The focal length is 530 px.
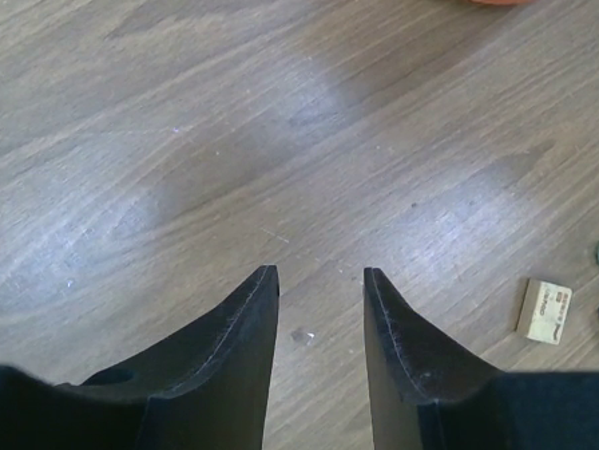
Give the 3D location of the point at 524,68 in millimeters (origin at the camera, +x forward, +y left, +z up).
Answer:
(280, -125, 87)

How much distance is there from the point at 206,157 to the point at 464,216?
13.8cm

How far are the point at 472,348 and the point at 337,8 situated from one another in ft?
0.636

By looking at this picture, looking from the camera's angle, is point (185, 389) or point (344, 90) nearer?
point (185, 389)

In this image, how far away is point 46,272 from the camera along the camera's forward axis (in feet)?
0.779

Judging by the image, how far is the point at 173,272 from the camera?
0.248 meters

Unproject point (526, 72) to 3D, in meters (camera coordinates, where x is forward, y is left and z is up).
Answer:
(0.280, -0.126, 0.085)

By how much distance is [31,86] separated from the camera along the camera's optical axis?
231 millimetres

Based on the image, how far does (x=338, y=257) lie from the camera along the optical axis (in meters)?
0.265

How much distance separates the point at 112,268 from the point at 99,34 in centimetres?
10.4

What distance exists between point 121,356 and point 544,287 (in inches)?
8.62

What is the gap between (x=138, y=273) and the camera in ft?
0.805

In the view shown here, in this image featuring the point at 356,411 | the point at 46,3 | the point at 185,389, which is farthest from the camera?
the point at 356,411

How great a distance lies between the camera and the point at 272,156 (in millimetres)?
254

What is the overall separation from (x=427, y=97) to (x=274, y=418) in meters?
0.181

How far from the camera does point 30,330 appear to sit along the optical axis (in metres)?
0.238

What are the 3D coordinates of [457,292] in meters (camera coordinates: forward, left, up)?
(0.280, -0.086, -0.037)

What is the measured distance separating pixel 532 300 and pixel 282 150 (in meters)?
0.159

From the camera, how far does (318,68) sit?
0.256 metres

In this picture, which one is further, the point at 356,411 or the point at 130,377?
the point at 356,411

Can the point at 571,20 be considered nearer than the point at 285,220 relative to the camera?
No

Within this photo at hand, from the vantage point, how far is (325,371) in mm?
267

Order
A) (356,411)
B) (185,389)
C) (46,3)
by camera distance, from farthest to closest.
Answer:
(356,411), (46,3), (185,389)
